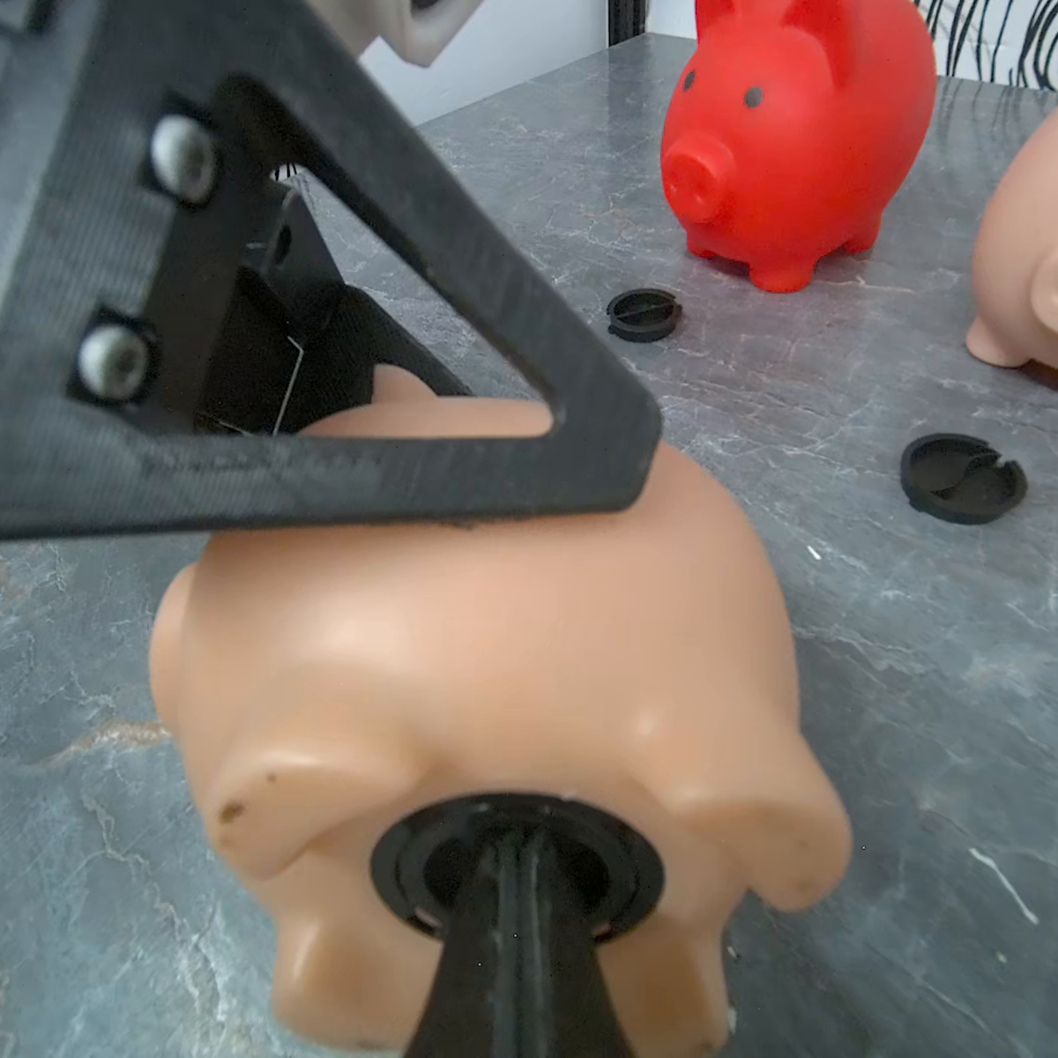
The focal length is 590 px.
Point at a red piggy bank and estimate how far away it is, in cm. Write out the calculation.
Location: (794, 137)
Opposite edges: (661, 146), (921, 146)
Size in the image = 921 - 661 = 260 px
Physical size ≈ 10.9 cm
Depth = focal length * physical size / size in the image = 590 * 10.9 / 260 = 24.7 cm
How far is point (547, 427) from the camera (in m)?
0.082
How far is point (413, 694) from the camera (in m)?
0.073
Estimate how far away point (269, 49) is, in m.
0.062
